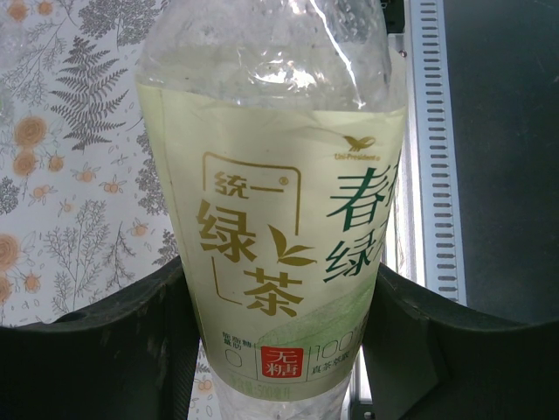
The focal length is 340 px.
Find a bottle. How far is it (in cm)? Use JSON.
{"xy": [272, 100], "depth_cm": 5.9}
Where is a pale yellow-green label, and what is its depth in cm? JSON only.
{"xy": [278, 196], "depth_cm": 6.6}
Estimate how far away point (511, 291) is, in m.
0.349
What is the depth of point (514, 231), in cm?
36.1
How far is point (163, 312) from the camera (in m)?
0.094
